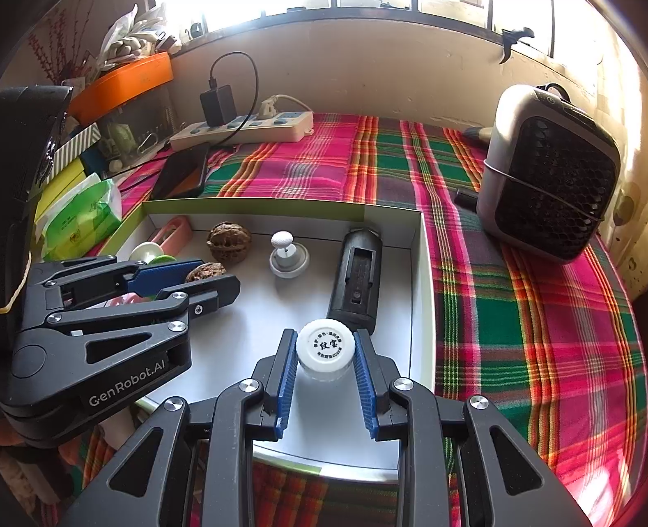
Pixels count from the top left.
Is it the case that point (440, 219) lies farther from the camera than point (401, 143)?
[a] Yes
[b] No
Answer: b
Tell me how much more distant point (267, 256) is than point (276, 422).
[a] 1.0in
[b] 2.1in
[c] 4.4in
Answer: c
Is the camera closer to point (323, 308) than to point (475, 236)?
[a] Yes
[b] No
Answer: a
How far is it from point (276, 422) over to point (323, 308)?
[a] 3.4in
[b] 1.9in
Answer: a
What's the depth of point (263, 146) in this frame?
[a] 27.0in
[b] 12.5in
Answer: b
